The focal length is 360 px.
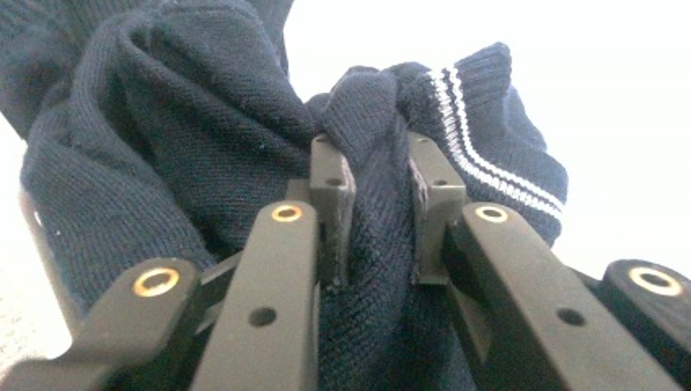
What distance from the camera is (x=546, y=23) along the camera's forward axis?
1.161 ft

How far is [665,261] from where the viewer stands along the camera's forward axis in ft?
0.875

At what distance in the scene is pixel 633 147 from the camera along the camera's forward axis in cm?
31.0

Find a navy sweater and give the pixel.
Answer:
[163, 153]

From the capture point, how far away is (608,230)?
267 millimetres

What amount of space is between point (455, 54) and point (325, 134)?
0.243m

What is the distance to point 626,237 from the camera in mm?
268

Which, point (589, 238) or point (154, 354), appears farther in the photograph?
point (589, 238)

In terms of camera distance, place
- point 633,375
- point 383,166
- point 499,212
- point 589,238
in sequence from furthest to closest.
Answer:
point 589,238, point 383,166, point 499,212, point 633,375

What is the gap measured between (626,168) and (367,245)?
0.312 m

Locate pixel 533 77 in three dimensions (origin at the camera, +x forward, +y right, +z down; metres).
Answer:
(0.317, 0.170, -0.107)

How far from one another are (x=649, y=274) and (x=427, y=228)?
0.144ft

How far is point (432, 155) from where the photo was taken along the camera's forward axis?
4.06 inches

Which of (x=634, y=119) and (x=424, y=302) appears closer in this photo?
(x=424, y=302)

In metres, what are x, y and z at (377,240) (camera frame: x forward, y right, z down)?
(0.092, 0.008, 0.012)

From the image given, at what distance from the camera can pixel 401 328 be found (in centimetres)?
9.4

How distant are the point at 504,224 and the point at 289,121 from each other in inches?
2.89

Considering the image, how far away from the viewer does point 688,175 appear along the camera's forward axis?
1.018 ft
